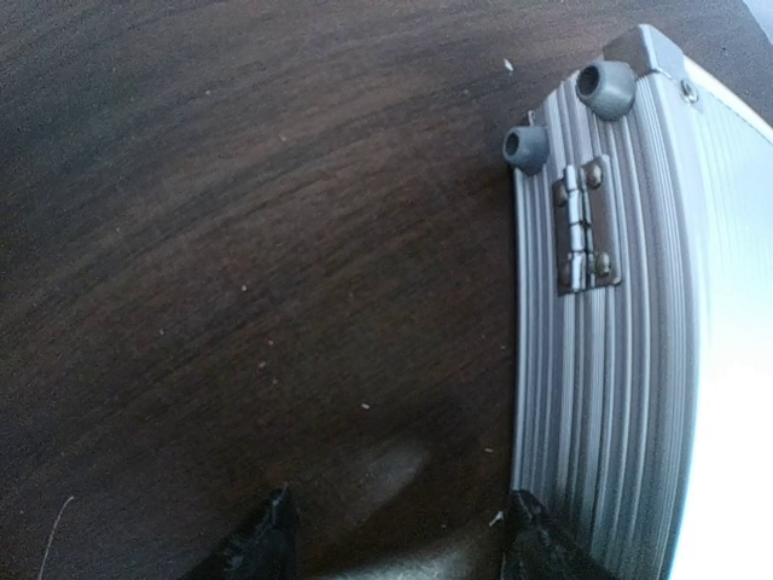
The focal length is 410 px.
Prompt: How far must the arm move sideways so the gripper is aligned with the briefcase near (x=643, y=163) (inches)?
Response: 2.0 inches right

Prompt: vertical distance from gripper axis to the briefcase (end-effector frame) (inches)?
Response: 3.3 inches up

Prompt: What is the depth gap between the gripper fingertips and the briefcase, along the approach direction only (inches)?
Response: About 0.6 inches

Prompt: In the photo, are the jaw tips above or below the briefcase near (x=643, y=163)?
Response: Below

